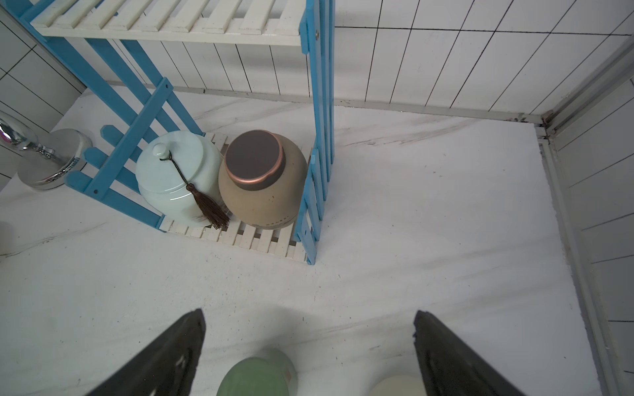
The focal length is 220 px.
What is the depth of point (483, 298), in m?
0.322
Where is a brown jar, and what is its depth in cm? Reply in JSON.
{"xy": [263, 168], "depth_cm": 25.6}
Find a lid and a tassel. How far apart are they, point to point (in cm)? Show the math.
Lid: pixel (159, 179), depth ~ 29.9 cm
Tassel: pixel (212, 211), depth ~ 32.7 cm
Offset across the image ~ 7.2 cm
Depth offset = 32.7 - 29.9 = 2.8 cm
Total distance = sqrt(offset across the image**2 + depth offset**2) = sqrt(7.2**2 + 2.8**2) = 7.7 cm
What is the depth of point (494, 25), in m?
0.352
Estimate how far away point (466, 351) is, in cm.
7.0
